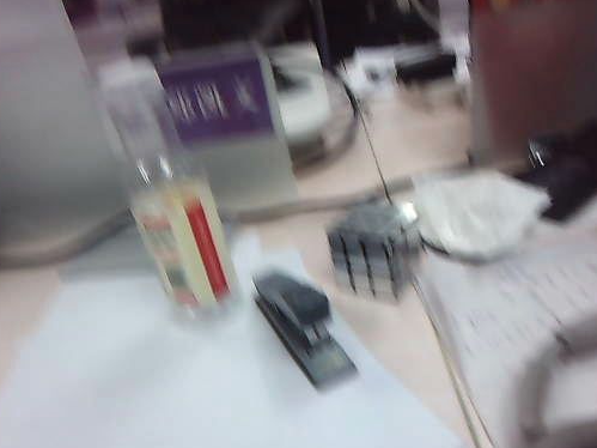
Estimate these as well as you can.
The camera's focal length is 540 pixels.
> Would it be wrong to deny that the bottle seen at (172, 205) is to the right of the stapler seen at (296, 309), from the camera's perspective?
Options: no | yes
no
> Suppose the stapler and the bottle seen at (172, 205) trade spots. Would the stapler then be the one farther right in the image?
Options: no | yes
no
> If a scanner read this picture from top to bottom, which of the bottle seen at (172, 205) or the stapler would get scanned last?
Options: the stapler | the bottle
the stapler
